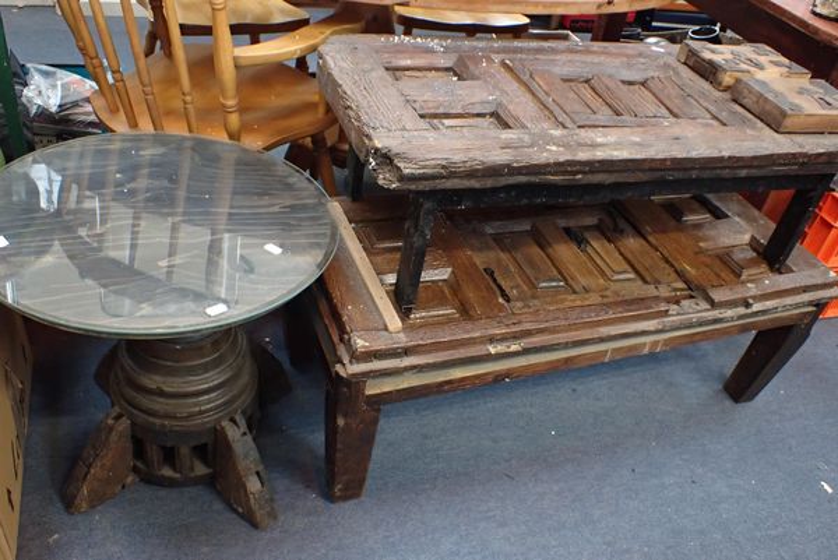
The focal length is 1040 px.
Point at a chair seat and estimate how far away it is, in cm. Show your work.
Pixel: (259, 101)
Endpoints: (94, 95), (334, 118)
Size in pixels = sqrt((334 - 94)^2 + (118 - 95)^2) = 241 px
Physical size ≈ 49.7 cm
Distance = focal length * physical size / size in pixels = 1040 * 49.7 / 241 = 214.5 cm
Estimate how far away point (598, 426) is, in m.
2.196
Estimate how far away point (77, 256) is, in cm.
161.6
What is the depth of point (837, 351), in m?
2.492
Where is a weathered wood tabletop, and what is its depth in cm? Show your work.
Pixel: (553, 129)
Endpoints: (327, 99), (834, 158)
Size in pixels = sqrt((834 - 327)^2 + (158 - 99)^2) = 510 px
Physical size ≈ 86.0 cm
Distance = focal length * physical size / size in pixels = 1040 * 86.0 / 510 = 175.4 cm
